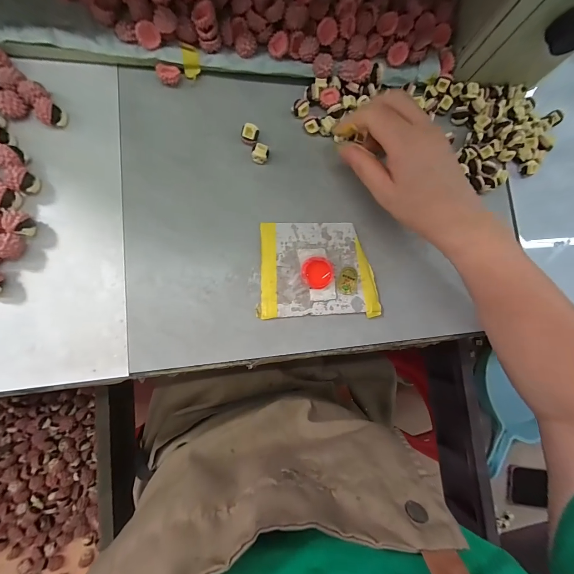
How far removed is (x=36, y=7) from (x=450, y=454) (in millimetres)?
846

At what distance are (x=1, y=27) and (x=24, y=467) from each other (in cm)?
56.5

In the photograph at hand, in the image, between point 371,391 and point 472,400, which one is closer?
point 371,391

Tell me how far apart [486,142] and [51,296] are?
454 mm

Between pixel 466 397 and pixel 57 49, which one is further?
pixel 466 397

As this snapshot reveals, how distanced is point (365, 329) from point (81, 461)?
0.510 meters

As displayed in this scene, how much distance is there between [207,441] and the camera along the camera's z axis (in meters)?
0.276

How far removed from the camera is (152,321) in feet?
0.812

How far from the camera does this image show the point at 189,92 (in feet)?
0.901

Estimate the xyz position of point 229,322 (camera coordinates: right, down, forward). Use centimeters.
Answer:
(-5.2, 3.2, 25.8)

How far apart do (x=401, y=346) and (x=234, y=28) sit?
0.337m

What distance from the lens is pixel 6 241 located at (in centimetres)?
22.1

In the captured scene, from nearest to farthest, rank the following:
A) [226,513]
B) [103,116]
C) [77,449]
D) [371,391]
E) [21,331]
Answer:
[226,513] → [21,331] → [103,116] → [371,391] → [77,449]

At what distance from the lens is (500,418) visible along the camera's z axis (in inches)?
22.00

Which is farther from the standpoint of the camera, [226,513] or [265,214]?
[265,214]

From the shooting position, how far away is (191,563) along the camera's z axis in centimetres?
15.3

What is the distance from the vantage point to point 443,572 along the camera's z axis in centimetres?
14.8

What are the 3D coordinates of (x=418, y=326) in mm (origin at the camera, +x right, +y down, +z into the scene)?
(132, 40, 286)

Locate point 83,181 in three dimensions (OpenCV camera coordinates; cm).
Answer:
(-18.0, -9.3, 25.1)

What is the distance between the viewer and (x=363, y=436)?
257 millimetres

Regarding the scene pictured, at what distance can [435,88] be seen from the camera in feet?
0.974

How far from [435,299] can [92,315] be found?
323 millimetres

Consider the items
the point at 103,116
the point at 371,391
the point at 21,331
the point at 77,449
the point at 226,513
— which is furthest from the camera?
the point at 77,449
